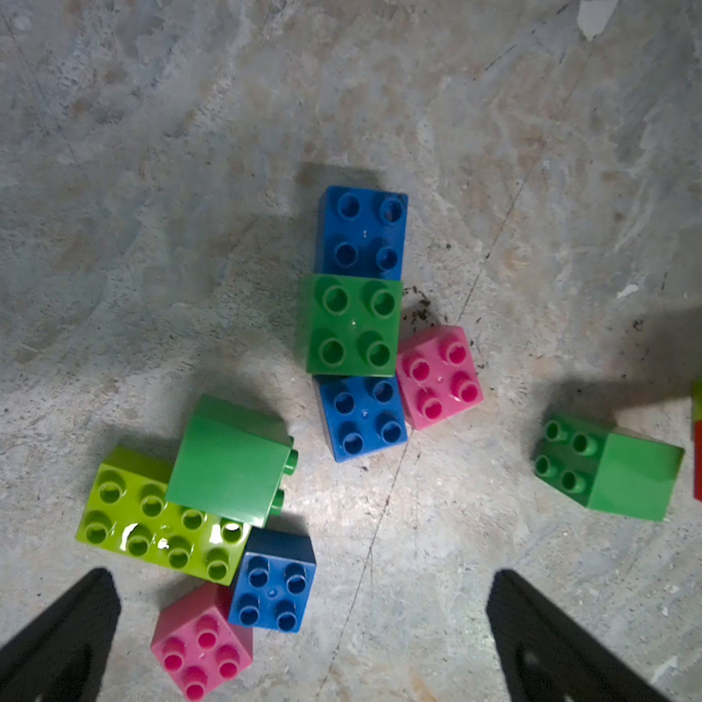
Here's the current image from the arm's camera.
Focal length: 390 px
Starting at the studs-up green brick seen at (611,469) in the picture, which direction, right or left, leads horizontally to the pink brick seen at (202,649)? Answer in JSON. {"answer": "left"}
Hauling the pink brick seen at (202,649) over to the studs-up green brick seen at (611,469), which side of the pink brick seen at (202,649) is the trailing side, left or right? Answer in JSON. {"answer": "left"}
